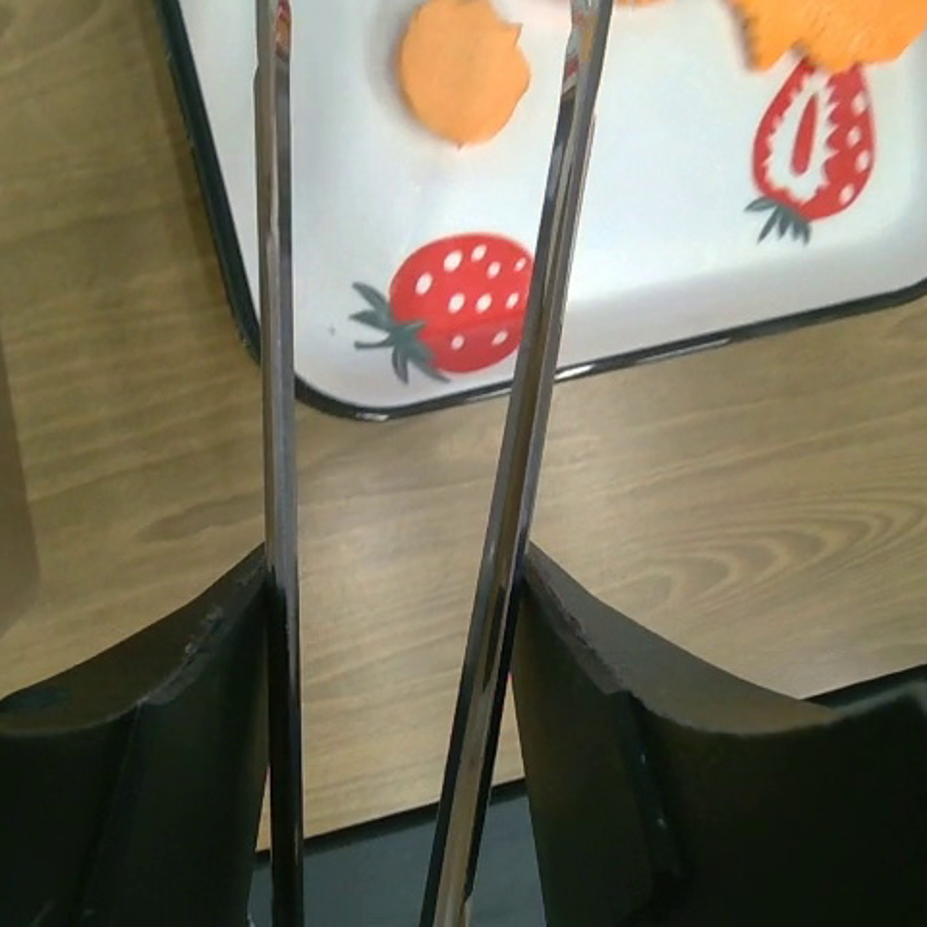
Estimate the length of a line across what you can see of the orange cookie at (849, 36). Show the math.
Physical size ≈ 5.5 cm
Endpoints: (748, 36), (918, 36)
Size in pixels = 918 - 748 = 170 px
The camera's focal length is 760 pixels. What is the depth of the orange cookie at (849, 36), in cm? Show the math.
Distance = focal length × physical size / size in pixels = 760 × 5.5 / 170 = 24.6 cm
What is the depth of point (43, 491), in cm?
25.0
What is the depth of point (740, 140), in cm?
25.6
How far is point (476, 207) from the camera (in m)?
0.248
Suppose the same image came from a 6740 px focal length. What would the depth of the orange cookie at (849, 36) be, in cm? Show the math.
Distance = focal length × physical size / size in pixels = 6740 × 5.5 / 170 = 218.1 cm
